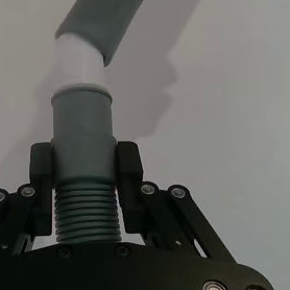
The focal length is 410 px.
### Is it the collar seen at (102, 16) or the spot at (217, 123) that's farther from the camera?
spot at (217, 123)

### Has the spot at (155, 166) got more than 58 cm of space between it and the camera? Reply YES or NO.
NO.

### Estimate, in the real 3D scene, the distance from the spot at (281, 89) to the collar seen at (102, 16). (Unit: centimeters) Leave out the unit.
17.6

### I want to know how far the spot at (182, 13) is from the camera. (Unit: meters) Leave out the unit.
0.334

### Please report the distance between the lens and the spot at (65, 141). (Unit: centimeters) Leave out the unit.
14.8

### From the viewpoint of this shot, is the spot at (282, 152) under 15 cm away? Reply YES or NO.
NO.

